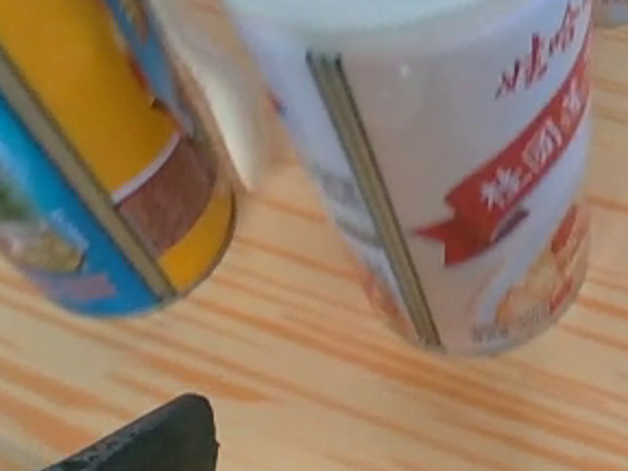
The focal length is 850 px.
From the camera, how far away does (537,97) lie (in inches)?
5.71

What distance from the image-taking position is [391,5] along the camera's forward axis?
127mm

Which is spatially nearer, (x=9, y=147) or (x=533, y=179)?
(x=533, y=179)

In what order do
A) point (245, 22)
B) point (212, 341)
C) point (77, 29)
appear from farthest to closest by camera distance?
1. point (212, 341)
2. point (77, 29)
3. point (245, 22)

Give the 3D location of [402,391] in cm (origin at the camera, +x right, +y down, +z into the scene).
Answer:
(2.3, 4.0, 21.9)

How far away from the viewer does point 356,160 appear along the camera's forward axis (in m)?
0.155

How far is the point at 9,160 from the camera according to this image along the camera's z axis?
192 millimetres

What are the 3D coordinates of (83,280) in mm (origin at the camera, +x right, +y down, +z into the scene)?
(-58, 12, 233)

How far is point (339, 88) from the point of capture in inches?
5.48

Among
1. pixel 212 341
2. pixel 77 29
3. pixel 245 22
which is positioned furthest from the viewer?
pixel 212 341

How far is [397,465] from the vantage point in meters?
0.207

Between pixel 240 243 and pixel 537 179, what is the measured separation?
115 millimetres

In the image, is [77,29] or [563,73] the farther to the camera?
[77,29]

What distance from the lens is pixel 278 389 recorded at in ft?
0.748

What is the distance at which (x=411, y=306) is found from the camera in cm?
20.3

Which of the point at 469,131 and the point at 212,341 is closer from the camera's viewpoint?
the point at 469,131

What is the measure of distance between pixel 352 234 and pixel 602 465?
8.2 centimetres

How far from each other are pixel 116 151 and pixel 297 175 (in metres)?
0.074

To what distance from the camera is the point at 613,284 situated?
218 mm

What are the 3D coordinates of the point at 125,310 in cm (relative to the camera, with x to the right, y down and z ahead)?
(-5.1, 2.1, 24.8)

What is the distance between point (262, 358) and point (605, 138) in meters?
0.117

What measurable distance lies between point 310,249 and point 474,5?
13.5 centimetres

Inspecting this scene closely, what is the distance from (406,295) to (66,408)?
0.102 m
